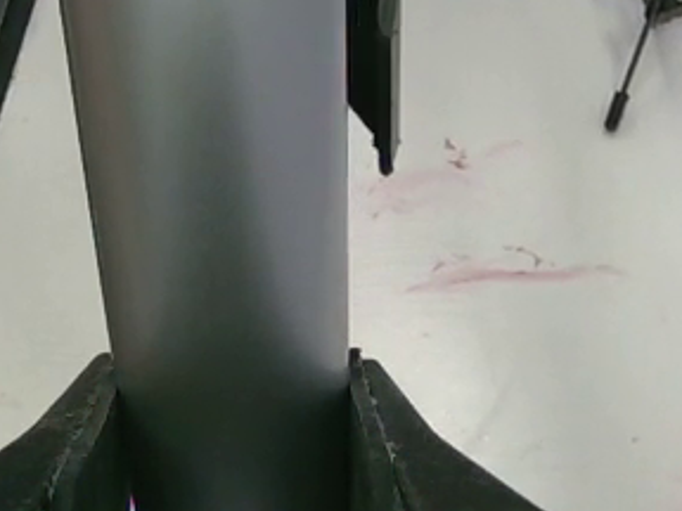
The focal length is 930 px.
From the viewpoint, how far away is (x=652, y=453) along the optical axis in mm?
431

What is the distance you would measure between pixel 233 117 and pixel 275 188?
0.010 metres

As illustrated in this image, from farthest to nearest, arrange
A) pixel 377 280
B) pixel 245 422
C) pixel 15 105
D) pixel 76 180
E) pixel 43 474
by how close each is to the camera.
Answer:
pixel 15 105 → pixel 76 180 → pixel 377 280 → pixel 245 422 → pixel 43 474

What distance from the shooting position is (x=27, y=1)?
2.110 ft

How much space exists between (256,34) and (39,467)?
5.2 cm

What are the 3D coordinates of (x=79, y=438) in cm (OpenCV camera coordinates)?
(-3.0, 2.1, 10.6)

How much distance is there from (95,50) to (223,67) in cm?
1.5

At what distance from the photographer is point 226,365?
113 millimetres

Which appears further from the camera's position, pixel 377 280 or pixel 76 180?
pixel 76 180

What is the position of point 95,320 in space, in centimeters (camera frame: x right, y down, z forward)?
(-12.9, 3.4, 48.1)

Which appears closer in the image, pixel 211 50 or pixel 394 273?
pixel 211 50

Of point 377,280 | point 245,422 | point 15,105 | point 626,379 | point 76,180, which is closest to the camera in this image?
point 245,422

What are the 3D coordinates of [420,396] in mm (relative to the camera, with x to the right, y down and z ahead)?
(37, 68, 451)

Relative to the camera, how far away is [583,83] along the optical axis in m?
0.572

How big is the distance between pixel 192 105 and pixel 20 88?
532mm

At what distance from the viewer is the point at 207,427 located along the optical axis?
0.117 meters

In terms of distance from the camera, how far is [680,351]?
462mm

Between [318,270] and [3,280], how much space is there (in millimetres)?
425

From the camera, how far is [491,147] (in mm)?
544

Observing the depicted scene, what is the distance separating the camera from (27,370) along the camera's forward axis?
46.4 centimetres

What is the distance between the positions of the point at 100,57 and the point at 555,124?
479mm

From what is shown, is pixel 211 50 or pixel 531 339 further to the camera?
pixel 531 339

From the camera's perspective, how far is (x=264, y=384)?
115 mm
